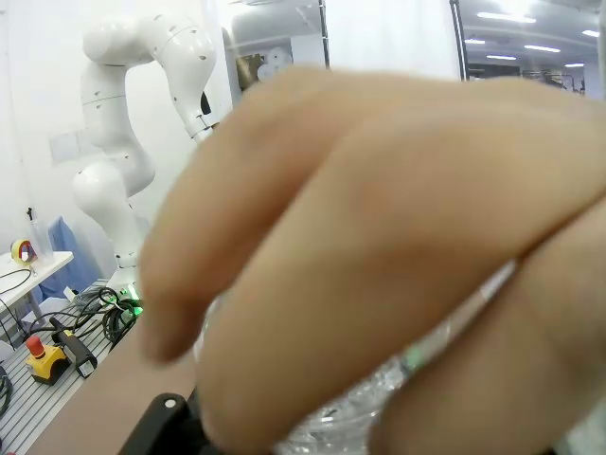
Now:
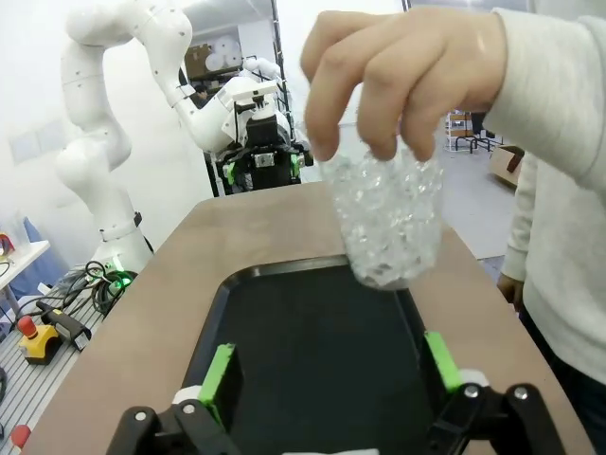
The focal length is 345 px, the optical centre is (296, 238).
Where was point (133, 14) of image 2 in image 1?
[153, 34]
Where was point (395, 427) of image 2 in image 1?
out of view
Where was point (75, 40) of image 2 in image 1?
[92, 59]
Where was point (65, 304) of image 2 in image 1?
[77, 325]
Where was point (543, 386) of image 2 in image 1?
out of view
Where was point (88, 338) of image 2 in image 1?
[93, 367]
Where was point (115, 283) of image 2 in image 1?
[128, 311]
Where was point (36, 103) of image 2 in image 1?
[77, 106]
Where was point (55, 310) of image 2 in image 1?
[66, 331]
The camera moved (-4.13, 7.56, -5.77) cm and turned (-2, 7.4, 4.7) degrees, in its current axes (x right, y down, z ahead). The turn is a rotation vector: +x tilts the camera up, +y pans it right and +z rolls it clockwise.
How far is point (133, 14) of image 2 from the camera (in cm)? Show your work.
Match in image 1: (153, 34)
Lens distortion: too large to triangulate
Depth ≈ 54.7 cm
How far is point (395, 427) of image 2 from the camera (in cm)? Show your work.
Match in image 1: out of view, so can't triangulate
Depth ≈ 24.5 cm
